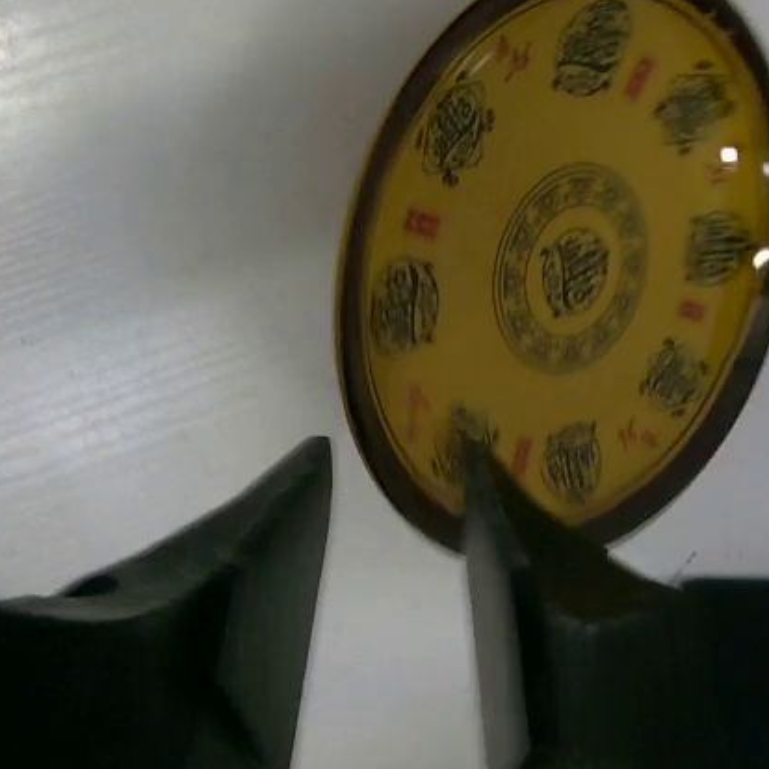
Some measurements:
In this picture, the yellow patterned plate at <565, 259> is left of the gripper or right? right
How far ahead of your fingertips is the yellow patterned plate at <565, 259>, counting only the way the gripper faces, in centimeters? around 6.0cm
